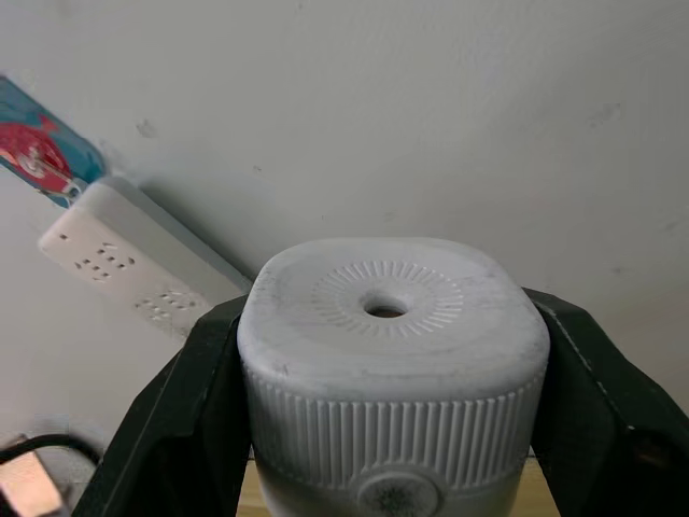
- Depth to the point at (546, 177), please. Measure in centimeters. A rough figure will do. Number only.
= 16
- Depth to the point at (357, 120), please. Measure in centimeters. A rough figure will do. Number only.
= 17
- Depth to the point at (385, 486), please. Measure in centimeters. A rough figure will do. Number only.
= 6
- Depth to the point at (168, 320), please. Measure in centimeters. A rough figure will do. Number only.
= 27
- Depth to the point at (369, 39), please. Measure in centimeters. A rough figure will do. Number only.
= 14
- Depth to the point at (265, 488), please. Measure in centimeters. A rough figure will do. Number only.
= 7
